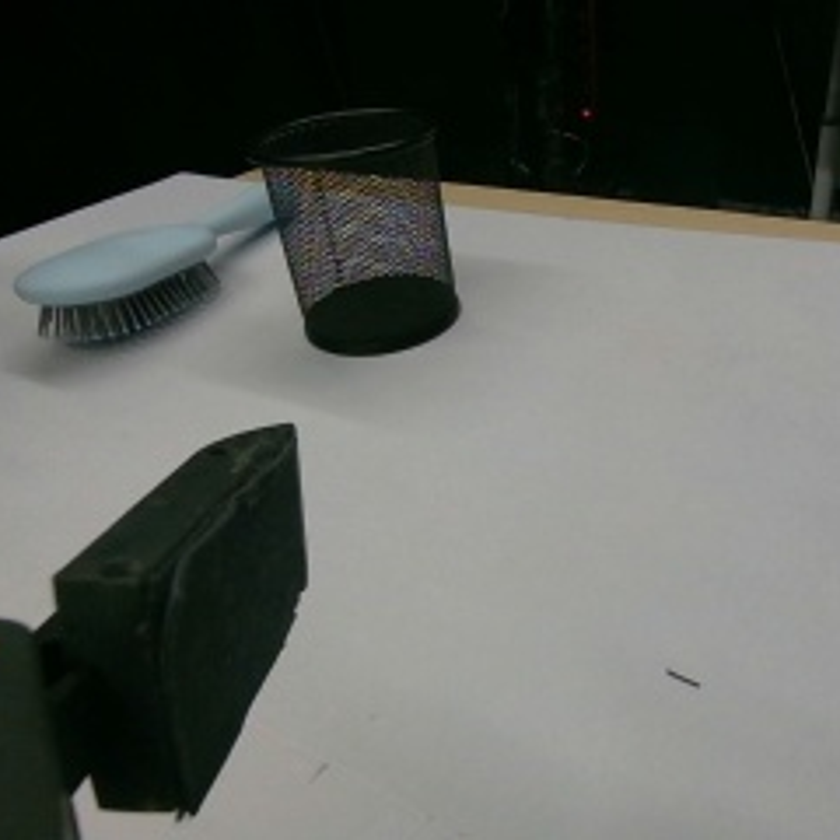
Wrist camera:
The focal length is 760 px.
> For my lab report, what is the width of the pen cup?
74 mm.
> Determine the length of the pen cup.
126 mm.
